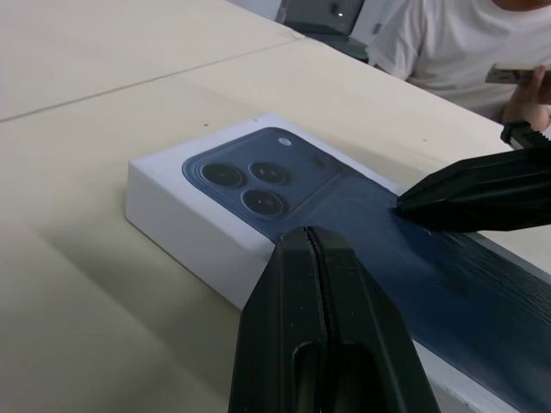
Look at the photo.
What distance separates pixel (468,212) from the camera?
14.2 cm
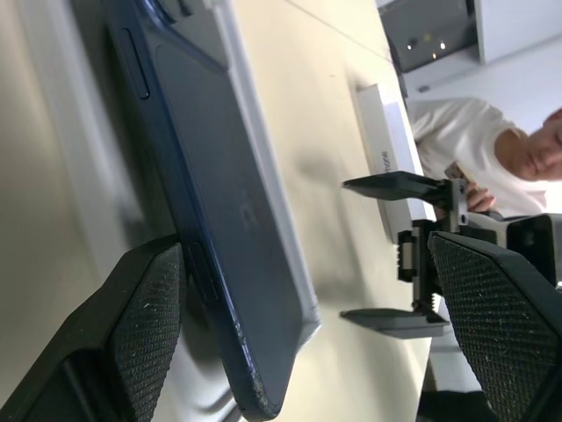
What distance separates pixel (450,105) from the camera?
97.5 cm
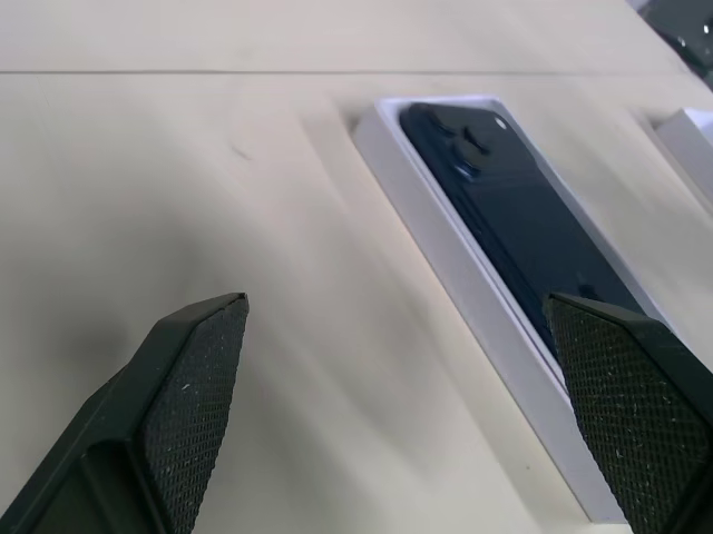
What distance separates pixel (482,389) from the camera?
15.3 cm
